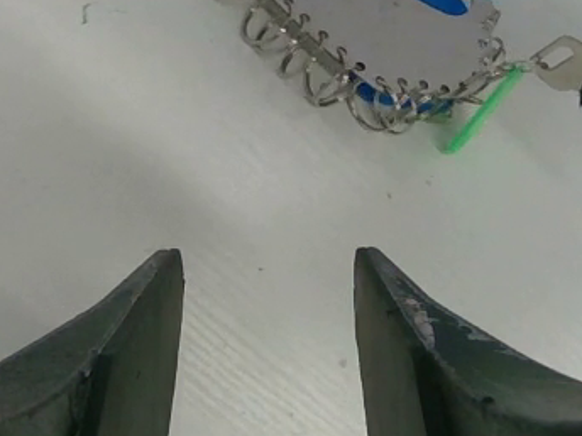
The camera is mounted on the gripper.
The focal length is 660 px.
the green tag range from camera: 28.6 cm.
the green tag offset left or right: Right 8.5 cm.
